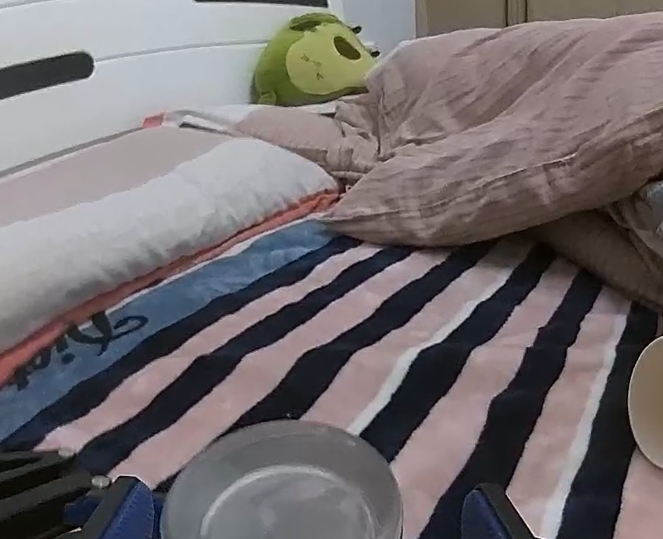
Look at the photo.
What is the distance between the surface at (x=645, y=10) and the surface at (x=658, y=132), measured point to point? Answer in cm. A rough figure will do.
about 161 cm

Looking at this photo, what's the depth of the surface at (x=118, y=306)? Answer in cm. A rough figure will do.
about 45 cm

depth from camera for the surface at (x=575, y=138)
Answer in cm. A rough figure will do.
about 48 cm

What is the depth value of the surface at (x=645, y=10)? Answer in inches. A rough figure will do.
about 58 in

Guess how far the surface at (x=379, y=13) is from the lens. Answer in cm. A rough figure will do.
about 175 cm

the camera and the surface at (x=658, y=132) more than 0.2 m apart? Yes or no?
yes

